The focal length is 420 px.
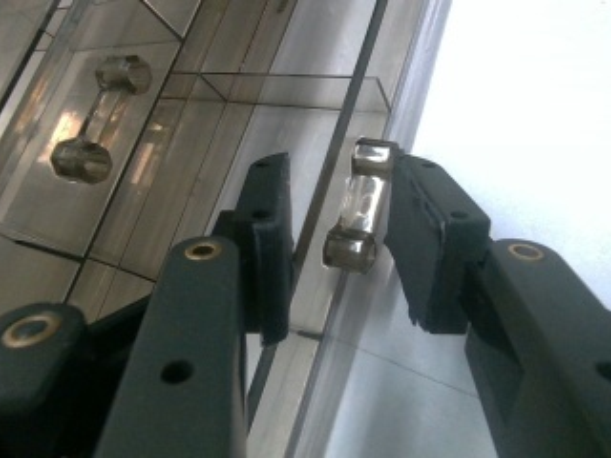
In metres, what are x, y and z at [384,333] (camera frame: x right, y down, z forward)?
(0.021, 0.027, 0.108)

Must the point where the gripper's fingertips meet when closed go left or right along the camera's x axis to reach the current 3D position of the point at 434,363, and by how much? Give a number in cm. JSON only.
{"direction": "right", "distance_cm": 2.5}

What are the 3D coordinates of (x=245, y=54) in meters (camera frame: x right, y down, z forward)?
(-0.021, -0.062, 0.146)

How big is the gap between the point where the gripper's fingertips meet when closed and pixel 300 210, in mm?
18

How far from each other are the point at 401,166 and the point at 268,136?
0.214 ft

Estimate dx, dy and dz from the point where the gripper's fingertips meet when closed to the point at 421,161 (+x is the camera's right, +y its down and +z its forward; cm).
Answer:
(2.0, -1.1, -1.2)

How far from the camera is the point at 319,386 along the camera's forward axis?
11.1 cm

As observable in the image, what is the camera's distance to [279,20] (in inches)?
6.20

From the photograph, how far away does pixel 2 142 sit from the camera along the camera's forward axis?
0.09 m

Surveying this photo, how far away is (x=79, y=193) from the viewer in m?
0.11

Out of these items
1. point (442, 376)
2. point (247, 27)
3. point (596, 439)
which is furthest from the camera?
point (247, 27)

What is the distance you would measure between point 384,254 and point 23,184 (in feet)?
0.29

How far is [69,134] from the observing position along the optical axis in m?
0.10

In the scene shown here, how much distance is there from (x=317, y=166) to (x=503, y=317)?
0.248 ft

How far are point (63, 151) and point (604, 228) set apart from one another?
0.419ft

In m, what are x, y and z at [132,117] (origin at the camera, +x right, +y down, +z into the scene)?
(-0.047, -0.030, 0.112)

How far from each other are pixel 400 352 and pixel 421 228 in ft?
0.13

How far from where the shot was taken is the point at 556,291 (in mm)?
63

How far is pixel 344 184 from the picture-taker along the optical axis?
119 millimetres

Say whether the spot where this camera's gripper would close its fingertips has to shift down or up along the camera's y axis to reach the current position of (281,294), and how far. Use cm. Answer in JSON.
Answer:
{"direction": "down", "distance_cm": 1.8}

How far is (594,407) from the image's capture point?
0.05 meters

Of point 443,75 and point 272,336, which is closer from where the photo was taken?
point 272,336

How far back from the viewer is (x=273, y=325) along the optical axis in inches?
3.36

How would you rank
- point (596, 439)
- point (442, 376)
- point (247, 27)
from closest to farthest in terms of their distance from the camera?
point (596, 439) < point (442, 376) < point (247, 27)

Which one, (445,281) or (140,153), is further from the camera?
(140,153)

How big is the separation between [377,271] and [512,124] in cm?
5.4

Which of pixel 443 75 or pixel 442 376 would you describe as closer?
pixel 442 376
